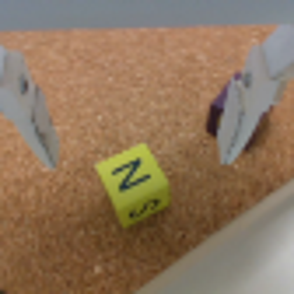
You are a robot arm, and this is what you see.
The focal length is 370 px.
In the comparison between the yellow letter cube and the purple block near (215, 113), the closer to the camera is the yellow letter cube.
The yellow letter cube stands 35 millimetres high.
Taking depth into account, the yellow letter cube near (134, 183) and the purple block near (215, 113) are 78 millimetres apart.
